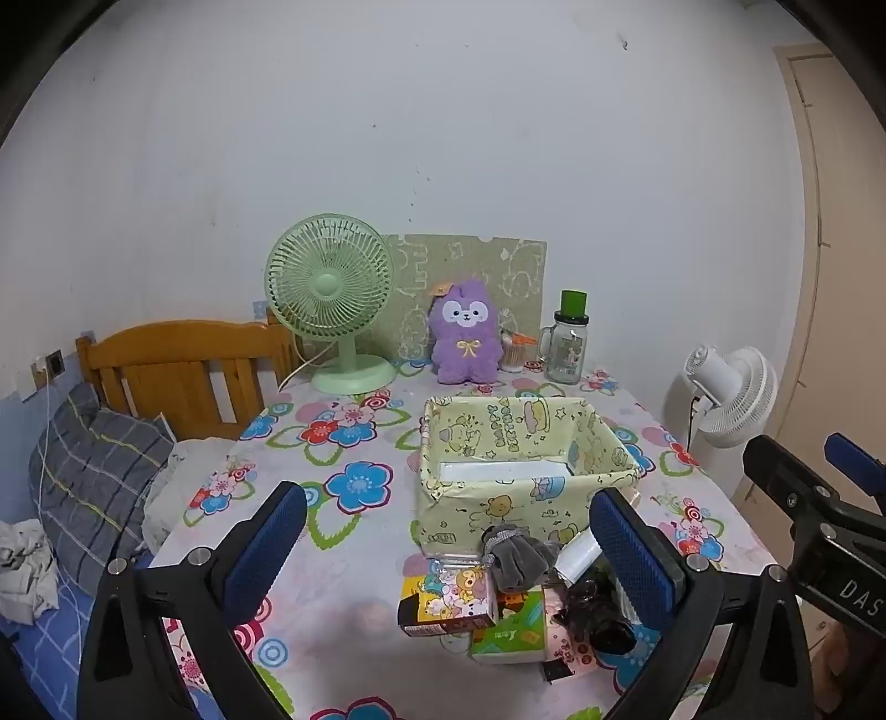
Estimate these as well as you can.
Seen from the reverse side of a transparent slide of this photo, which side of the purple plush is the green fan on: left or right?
right
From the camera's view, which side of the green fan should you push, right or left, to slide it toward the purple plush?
left
